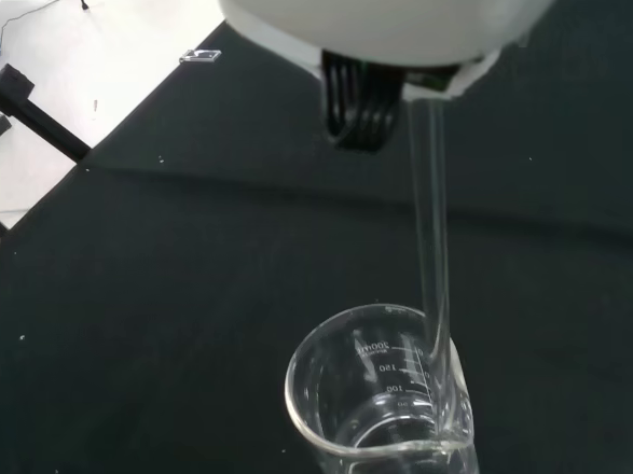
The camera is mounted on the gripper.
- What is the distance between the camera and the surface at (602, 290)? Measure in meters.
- 0.363 meters
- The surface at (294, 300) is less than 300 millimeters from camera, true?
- No
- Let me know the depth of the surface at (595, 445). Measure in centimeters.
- 30.5 centimeters
